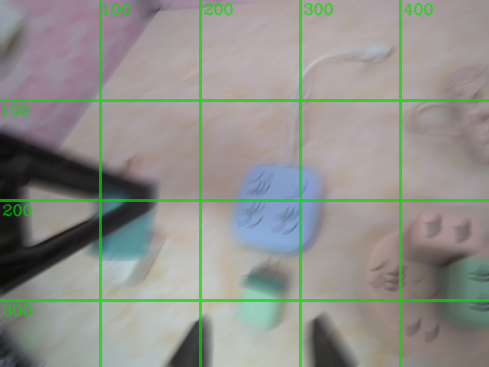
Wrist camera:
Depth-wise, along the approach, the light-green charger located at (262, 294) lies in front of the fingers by 0.119 metres.
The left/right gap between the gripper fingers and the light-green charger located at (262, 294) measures 0.009 metres to the right.
